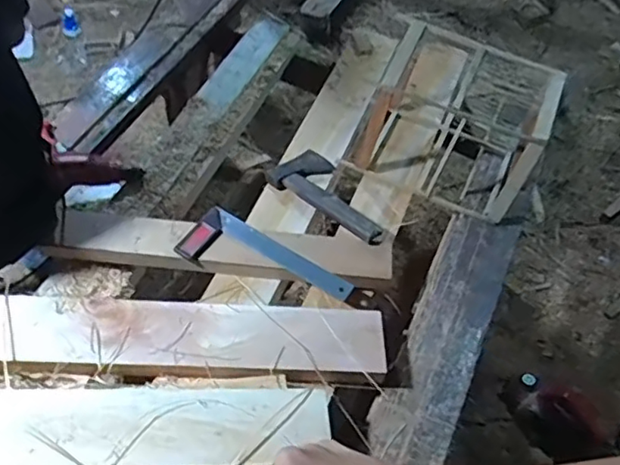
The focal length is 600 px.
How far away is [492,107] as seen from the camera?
1.239 metres

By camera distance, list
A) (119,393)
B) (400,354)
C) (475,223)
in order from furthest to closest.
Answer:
(475,223)
(400,354)
(119,393)

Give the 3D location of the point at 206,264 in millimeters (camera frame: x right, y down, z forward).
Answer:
(-188, 59, 1078)

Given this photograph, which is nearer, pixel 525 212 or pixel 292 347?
pixel 292 347

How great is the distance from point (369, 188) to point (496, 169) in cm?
27.9

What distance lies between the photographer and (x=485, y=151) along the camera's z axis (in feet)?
4.380

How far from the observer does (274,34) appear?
1.568 meters

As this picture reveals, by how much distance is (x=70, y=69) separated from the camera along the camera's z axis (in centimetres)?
236.2

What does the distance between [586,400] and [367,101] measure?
94.4 centimetres

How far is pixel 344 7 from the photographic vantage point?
8.160 ft

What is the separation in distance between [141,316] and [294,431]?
0.321 meters

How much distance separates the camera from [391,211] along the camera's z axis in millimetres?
1228

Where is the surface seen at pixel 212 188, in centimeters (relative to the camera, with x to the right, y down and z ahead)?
(-29.8, -12.9, 183.6)

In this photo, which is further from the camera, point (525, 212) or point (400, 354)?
point (525, 212)

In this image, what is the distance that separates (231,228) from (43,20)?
1821 millimetres

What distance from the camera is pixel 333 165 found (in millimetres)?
1284

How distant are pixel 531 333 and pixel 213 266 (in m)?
1.012

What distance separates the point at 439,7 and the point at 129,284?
2056mm

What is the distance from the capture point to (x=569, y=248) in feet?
6.058

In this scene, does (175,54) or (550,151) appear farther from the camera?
(550,151)

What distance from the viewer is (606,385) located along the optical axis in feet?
5.170

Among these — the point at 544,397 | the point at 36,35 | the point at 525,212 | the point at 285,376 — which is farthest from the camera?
the point at 36,35

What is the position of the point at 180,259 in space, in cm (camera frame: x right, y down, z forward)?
(-23.2, 4.9, 106.7)
